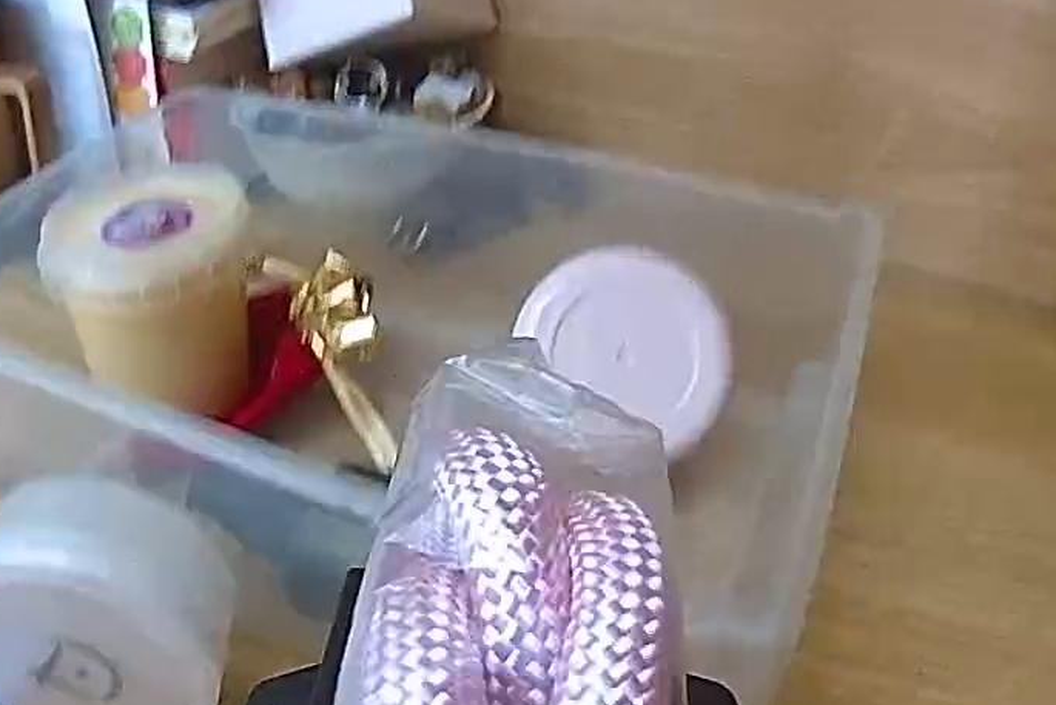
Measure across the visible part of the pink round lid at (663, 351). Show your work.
Real span: about 5.8 cm
Endpoints: (555, 268), (725, 399)
Apparent span = sqrt((725 - 555)^2 + (399 - 268)^2) = 215 px
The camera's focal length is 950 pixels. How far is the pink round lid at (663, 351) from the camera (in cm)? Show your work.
Distance = focal length * real span / apparent span = 950 * 5.8 / 215 = 25.6 cm
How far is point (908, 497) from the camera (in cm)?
27.7
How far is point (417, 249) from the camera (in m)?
0.348
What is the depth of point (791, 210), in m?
0.269
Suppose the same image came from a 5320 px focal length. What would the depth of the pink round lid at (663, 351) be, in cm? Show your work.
Distance = focal length * real span / apparent span = 5320 * 5.8 / 215 = 143.5 cm
